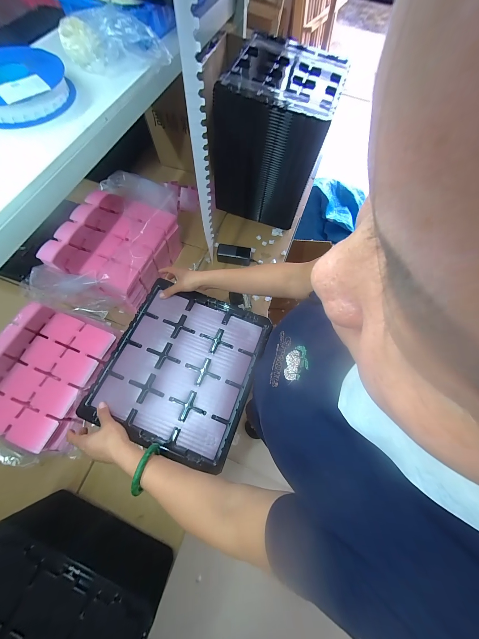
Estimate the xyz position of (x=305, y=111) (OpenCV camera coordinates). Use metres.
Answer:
(0.172, -0.542, 0.581)

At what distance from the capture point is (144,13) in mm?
473

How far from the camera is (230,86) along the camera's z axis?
1.967 ft

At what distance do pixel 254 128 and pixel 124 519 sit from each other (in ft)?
3.623

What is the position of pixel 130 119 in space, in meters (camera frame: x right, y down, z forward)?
(-0.249, -0.458, 0.511)

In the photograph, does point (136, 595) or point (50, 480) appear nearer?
point (136, 595)

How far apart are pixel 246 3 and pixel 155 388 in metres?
1.214

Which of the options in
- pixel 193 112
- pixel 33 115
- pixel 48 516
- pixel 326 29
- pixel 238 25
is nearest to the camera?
pixel 193 112

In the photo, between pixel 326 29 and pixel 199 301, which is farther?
pixel 326 29

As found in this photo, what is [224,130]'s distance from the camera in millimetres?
638

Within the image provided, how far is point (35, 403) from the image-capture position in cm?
54.9

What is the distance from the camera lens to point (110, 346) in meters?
0.617

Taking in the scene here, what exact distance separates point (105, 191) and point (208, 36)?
1.914 feet

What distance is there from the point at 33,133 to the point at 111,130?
0.508 ft

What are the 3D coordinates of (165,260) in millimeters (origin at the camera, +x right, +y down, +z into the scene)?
(-266, -212, 802)

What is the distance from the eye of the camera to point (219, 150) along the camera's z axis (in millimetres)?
693

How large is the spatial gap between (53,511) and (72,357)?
0.338 metres

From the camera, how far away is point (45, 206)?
420 mm

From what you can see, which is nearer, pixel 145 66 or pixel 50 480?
pixel 145 66

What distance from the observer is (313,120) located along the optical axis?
1.927 feet

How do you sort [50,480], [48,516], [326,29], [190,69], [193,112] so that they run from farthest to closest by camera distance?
1. [326,29]
2. [50,480]
3. [48,516]
4. [193,112]
5. [190,69]

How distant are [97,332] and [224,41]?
0.977 metres

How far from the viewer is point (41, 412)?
0.542m
